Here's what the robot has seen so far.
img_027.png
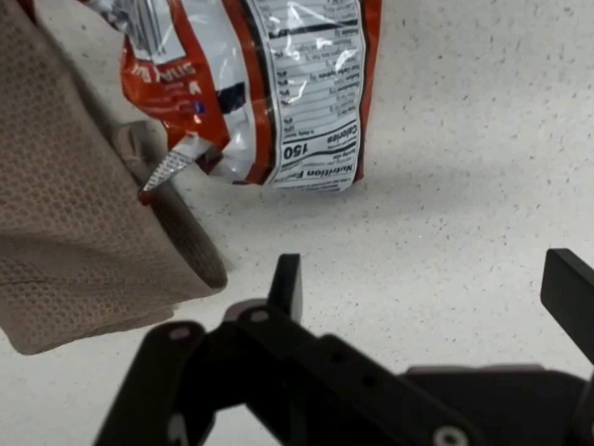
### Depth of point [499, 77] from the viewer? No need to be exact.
219 mm.

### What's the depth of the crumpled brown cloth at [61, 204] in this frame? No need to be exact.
238 mm.

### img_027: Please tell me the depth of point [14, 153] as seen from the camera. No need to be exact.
231 mm.

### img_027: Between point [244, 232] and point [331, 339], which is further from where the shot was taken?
Point [244, 232].

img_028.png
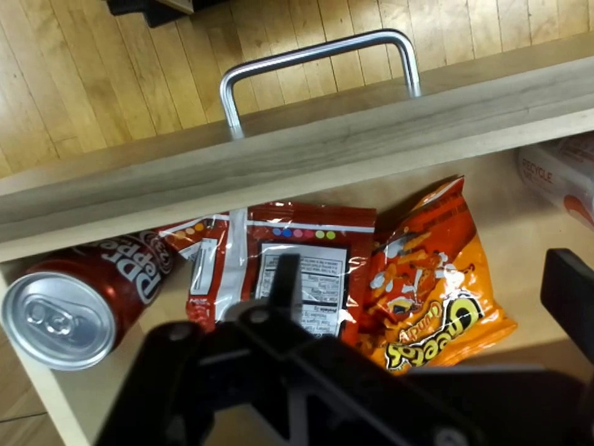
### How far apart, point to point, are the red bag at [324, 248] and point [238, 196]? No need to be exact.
87 mm.

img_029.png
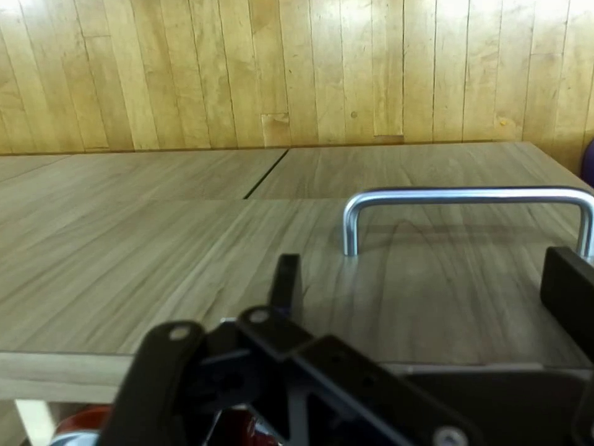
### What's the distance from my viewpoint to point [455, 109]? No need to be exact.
850 mm.

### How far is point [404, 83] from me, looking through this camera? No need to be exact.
853 mm.

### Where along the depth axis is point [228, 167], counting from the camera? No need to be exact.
758 mm.

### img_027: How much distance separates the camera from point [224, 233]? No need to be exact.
297 mm.

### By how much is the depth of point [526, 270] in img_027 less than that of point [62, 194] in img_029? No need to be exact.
357 mm.

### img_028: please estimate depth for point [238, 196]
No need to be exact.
194 mm.

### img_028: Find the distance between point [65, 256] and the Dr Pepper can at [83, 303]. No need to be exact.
26 mm.

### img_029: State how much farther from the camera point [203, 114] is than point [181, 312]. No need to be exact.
775 mm.

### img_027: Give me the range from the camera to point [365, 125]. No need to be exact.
227 mm.

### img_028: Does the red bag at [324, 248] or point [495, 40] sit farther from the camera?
Point [495, 40].

